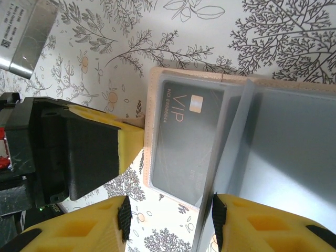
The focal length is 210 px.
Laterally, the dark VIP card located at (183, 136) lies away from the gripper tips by 1.0 centimeters to the right.
